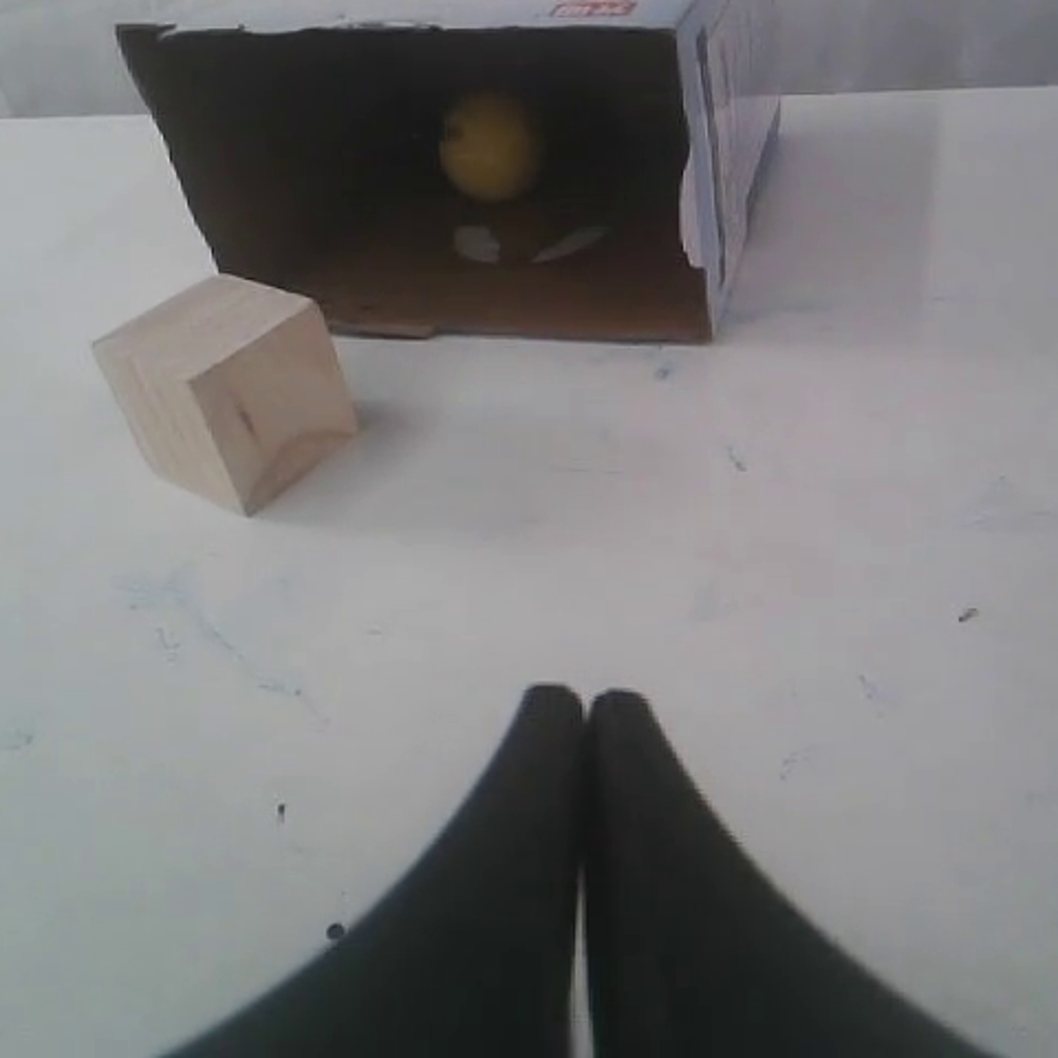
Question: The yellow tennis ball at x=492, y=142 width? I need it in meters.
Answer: About 0.056m

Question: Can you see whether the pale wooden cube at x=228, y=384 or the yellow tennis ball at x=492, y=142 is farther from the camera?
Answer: The yellow tennis ball

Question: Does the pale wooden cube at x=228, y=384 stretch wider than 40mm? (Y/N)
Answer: Y

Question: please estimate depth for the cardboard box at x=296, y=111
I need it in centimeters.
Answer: About 54.3cm

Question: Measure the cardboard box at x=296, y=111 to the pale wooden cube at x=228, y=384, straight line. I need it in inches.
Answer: About 8.5in

